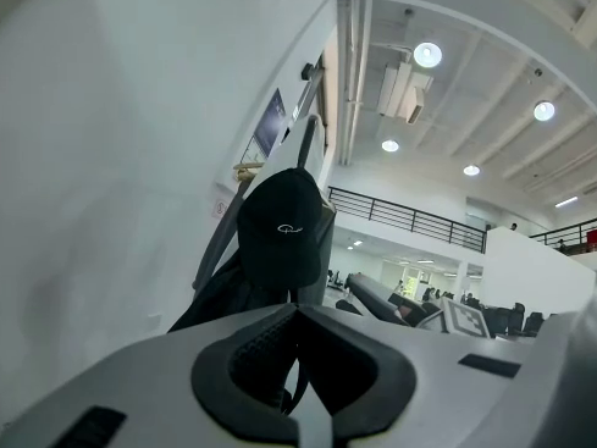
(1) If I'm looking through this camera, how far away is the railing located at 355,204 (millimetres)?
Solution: 6476 millimetres
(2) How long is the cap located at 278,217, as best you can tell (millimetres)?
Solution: 221 millimetres
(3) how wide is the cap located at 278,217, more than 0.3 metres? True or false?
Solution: false
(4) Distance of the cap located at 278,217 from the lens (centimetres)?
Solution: 33.2 centimetres
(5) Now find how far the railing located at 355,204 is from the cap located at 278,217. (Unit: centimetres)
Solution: 654.0 centimetres
